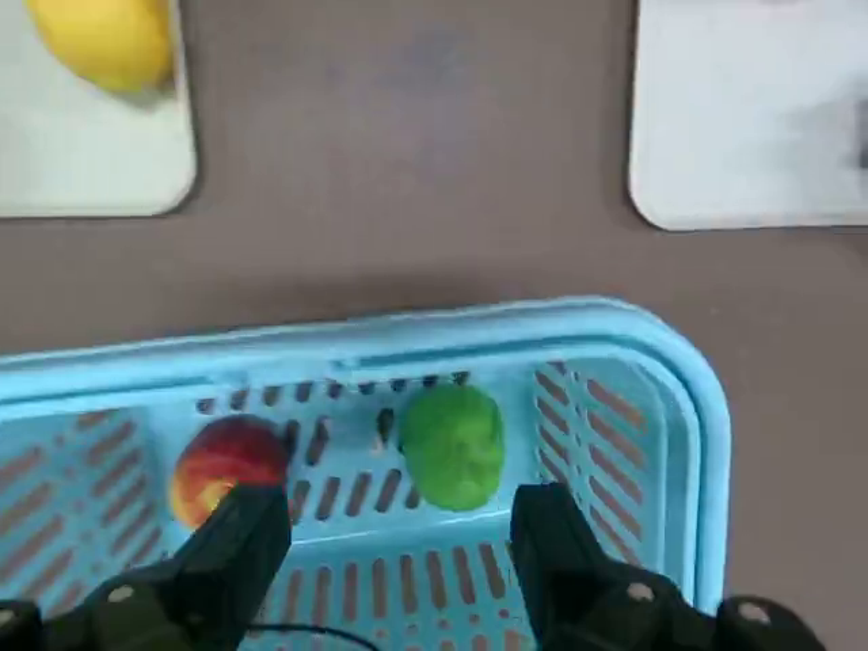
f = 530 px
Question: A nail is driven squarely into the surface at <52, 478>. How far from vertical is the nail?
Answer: ~83°.

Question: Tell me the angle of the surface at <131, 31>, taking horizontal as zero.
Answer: ~49°.

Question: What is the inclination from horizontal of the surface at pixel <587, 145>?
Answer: ~0°.

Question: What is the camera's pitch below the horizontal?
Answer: ~76°.

